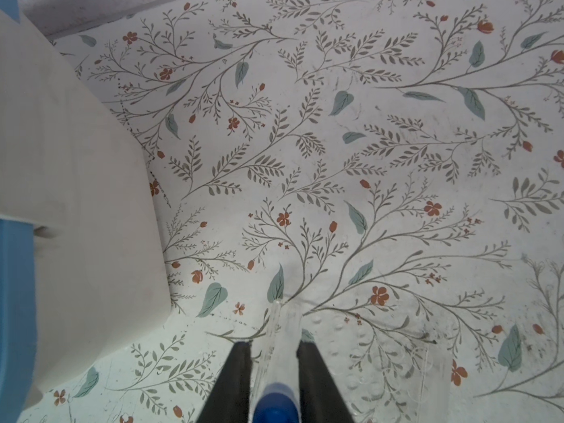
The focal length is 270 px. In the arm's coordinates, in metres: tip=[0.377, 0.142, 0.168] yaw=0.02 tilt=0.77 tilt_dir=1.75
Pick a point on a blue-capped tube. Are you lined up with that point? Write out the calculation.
Blue-capped tube: at (274, 418)
Going straight down, the gripper lands at: (297, 318)
Gap right in the picture ≈ 0.003 m
Gap up in the picture ≈ -0.010 m
Picture right, in the arm's axes = (cos(yaw), sin(yaw)) = (cos(0.02), sin(0.02)) = (1.000, 0.020)
Picture up, in the arm's axes = (-sin(yaw), cos(yaw)) = (-0.020, 1.000)
Move = gap right × picture right + gap up × picture up = 0.003 × (1.000, 0.020) + (-0.010) × (-0.020, 1.000) = (0.003, -0.010) m
Target = tip + move = (0.377, 0.142) + (0.003, -0.010) = (0.380, 0.132) m
Length of the move = √(0.003² + (-0.010)²) = 0.010 m
Lined up (within 0.02 m)? 0.010 < 0.02, so yes
